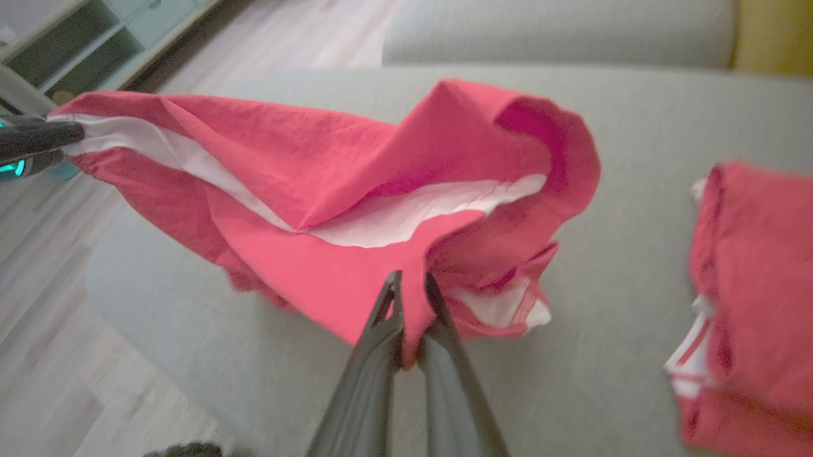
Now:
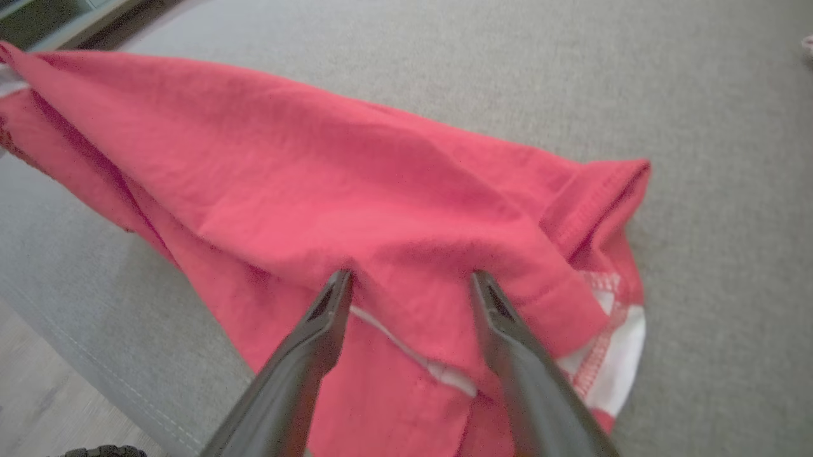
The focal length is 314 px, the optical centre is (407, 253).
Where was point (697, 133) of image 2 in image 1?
[569, 254]
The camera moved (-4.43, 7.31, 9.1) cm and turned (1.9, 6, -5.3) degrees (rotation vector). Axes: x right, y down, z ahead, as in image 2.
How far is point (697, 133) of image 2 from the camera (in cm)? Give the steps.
Match in image 1: (569, 254)
Lens distortion: too large to triangulate
Depth: about 14.0 cm
